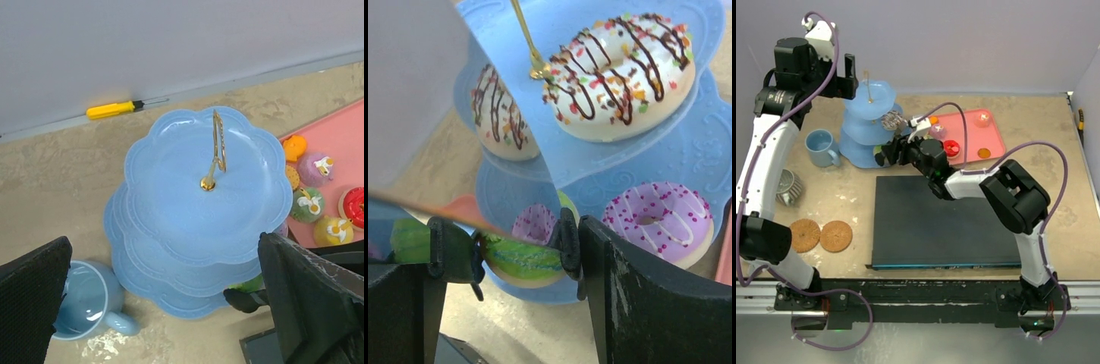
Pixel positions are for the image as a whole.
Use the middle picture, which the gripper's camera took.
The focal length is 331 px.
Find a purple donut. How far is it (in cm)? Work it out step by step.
Pixel: (656, 218)
Edge pixels: (619, 194), (711, 241)
Size in pixels = sqrt((711 - 619)**2 + (241 - 194)**2) = 103 px
True size ~ 6.1 cm
Depth = focal length * true size / size in pixels = 331 * 6.1 / 103 = 19.6 cm
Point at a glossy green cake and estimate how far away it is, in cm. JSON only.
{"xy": [526, 262], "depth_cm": 12.6}
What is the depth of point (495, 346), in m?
0.235
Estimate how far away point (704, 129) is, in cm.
25.4
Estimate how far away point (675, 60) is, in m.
0.137
